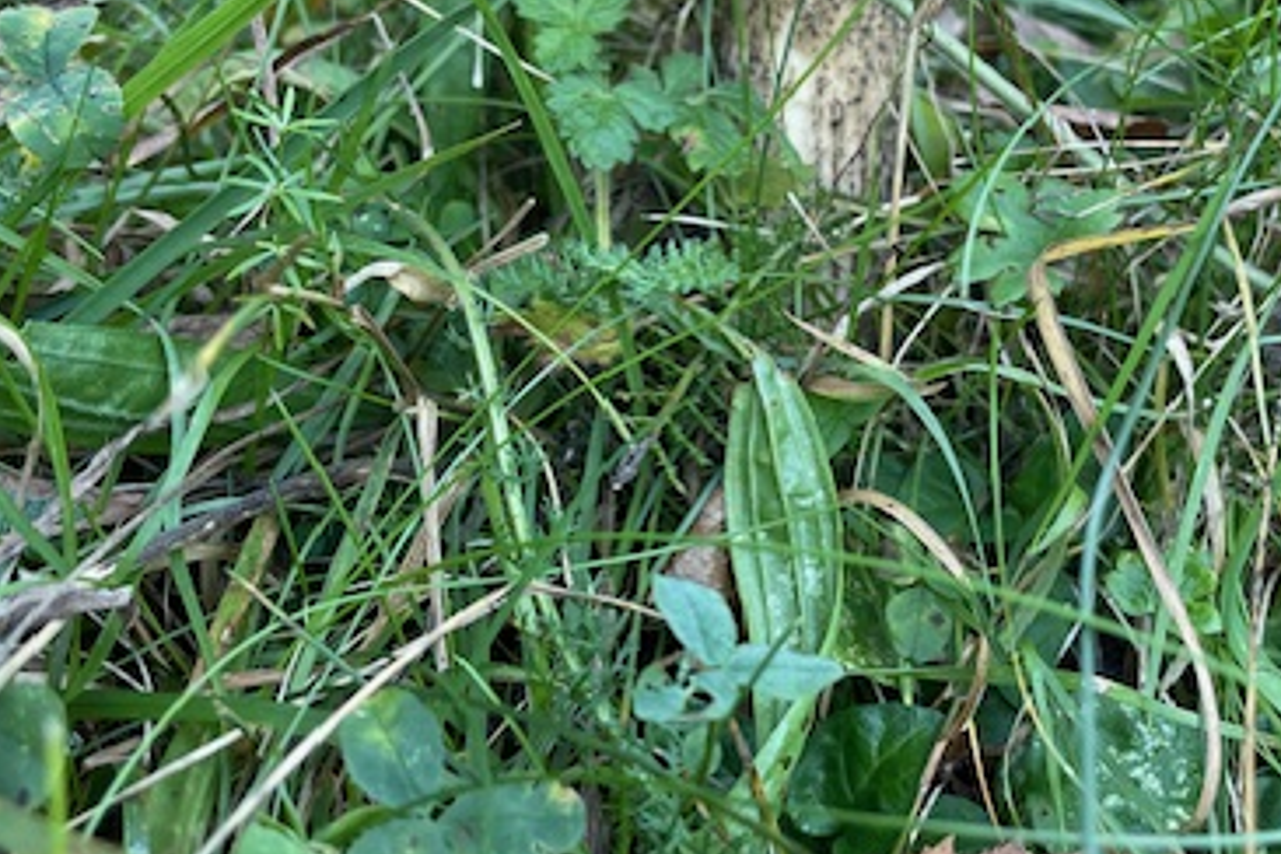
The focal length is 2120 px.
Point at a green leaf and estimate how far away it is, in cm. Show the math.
Position in the image: (782, 519)
Edges: (768, 358), (768, 729)
Apparent size = 729 - 358 = 371 px
Real size ~ 4.2 cm
Distance from the camera = focal length * real size / apparent size = 2120 * 4.2 / 371 = 24.0 cm
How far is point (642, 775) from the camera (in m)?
0.21
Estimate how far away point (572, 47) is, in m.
0.28
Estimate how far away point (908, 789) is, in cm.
22.5
